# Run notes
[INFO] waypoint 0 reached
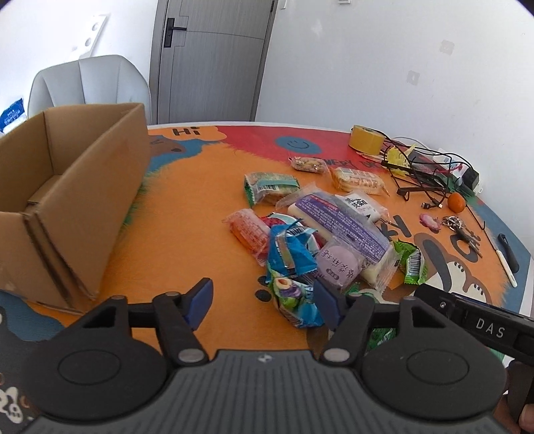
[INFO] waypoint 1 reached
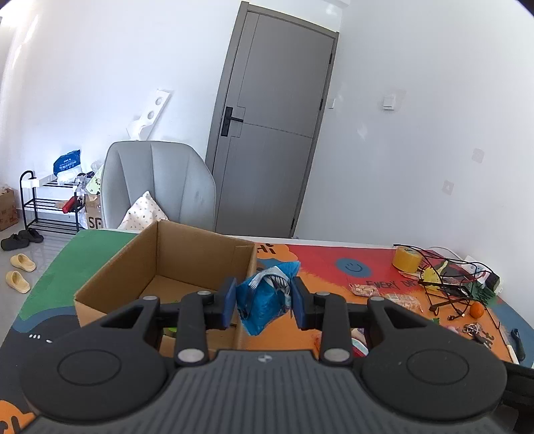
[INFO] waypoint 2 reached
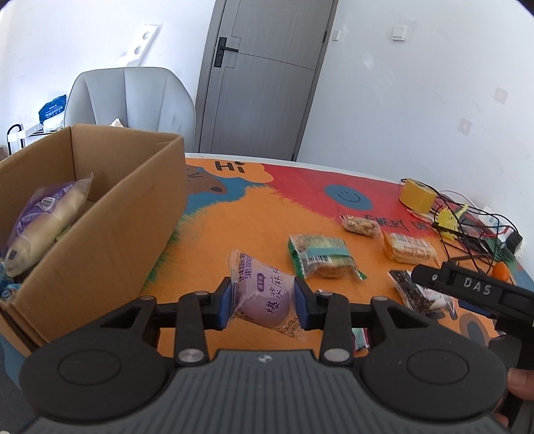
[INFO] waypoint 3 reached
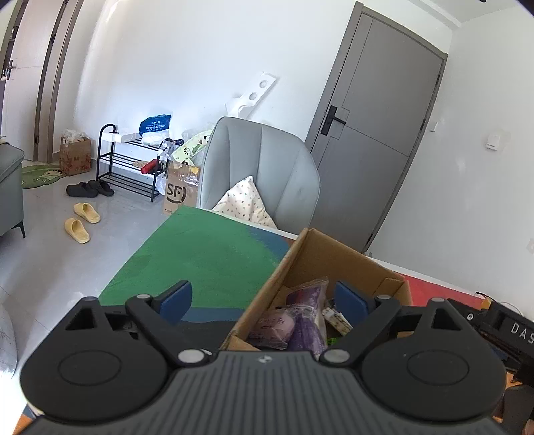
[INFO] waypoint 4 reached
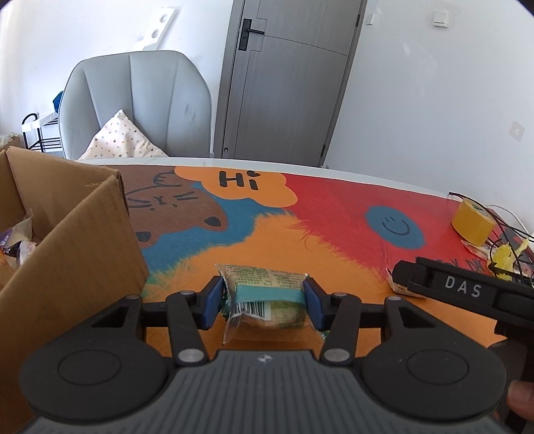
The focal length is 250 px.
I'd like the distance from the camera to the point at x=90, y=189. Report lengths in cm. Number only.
11.1
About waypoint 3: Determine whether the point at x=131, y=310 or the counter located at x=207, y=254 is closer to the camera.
point at x=131, y=310
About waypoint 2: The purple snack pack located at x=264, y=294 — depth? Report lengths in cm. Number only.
12.8
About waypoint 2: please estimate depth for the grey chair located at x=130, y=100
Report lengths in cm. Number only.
67.0
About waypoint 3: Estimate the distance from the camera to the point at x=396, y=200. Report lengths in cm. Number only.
179.2
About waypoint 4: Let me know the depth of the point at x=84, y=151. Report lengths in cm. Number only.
50.5
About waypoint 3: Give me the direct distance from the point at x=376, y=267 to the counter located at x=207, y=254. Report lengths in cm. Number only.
23.9
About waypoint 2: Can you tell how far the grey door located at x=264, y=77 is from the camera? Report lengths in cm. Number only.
156.7
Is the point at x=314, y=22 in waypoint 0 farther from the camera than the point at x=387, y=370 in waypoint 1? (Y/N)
Y
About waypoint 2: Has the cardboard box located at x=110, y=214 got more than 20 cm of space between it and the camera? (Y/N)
N
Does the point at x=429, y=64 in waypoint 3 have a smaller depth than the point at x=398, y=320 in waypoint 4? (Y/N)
N
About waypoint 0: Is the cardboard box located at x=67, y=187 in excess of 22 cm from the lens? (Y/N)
N
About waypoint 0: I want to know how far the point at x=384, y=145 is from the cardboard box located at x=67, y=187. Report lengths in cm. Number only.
70.7
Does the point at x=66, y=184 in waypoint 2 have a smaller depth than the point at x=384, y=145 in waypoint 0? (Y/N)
Y
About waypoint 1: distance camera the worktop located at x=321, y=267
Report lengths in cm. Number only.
52.4
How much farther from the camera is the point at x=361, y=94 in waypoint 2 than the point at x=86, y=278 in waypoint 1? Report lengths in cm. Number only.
87.0
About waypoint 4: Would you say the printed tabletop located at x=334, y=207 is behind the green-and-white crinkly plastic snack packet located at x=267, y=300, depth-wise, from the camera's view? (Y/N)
Y
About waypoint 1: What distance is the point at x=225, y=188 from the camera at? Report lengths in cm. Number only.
193.9
